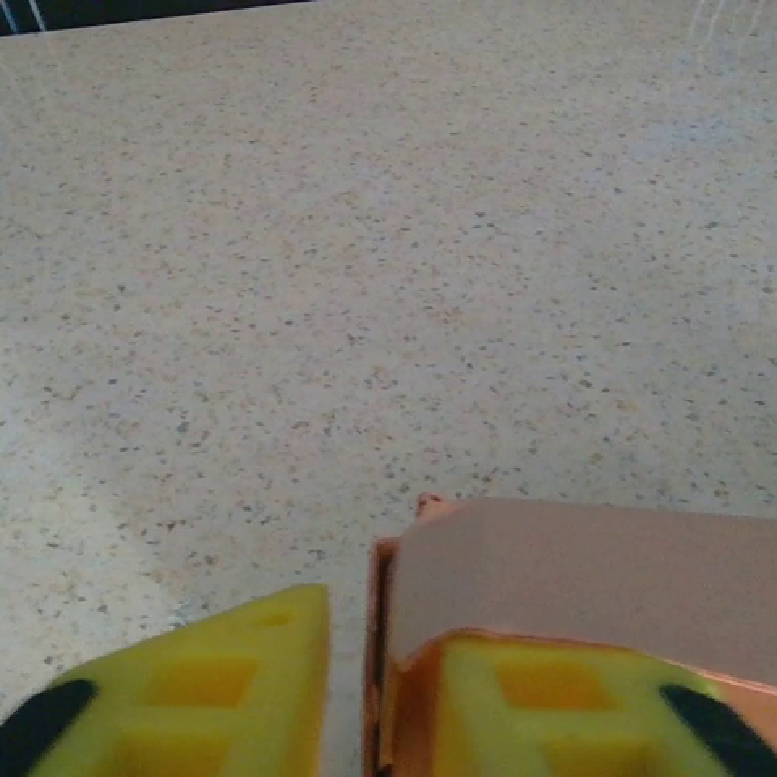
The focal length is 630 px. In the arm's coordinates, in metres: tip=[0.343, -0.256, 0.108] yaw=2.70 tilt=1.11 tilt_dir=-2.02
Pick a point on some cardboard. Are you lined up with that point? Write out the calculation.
Cardboard: pixel (764, 606)
Where the gripper would land if it went straight down: (375, 619)
Error right in the image ≈ 0.052 m
Error up in the image ≈ -0.001 m
Image right, in the arm's axes = (cos(yaw), sin(yaw)) = (cos(2.70), sin(2.70)) = (-0.904, 0.427)
Image up, in the arm's axes = (-sin(yaw), cos(yaw)) = (-0.427, -0.904)
Move = error right * image right + error up * image up = 0.052 * (-0.904, 0.427) + (-0.001) * (-0.427, -0.904) = (-0.047, 0.023) m
New position = tip + move = (0.343, -0.256) + (-0.047, 0.023) = (0.296, -0.233) m
Length of the move = sqrt((-0.047)^2 + 0.023^2) = 0.052 m
Lined up (within 0.02 m)? 0.052 >= 0.02, so no
